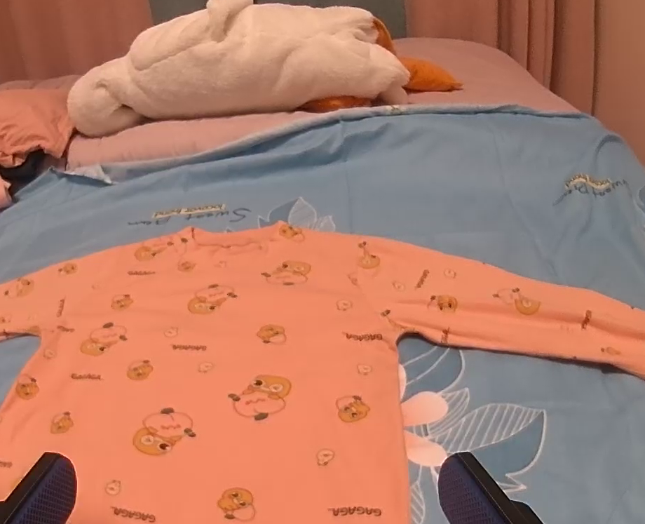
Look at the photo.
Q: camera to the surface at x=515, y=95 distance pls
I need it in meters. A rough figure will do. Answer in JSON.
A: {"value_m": 0.83}
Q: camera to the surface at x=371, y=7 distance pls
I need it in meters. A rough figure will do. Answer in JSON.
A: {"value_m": 1.22}
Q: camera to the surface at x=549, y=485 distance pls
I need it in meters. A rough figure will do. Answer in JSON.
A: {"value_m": 0.24}
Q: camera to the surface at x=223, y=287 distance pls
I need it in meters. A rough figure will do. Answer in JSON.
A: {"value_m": 0.43}
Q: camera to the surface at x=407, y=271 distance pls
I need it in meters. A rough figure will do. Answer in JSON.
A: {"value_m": 0.44}
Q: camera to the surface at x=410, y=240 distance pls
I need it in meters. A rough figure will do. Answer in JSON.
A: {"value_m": 0.49}
